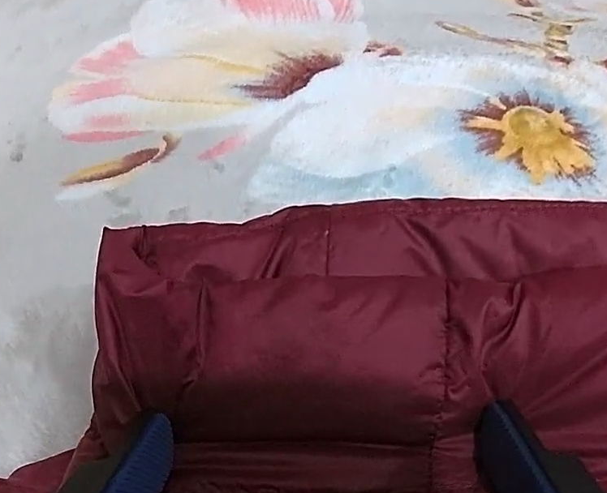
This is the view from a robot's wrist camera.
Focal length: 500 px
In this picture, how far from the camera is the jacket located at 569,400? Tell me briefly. 10.0 cm or so.
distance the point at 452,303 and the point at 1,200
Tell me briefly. Estimated: 20.8 cm.
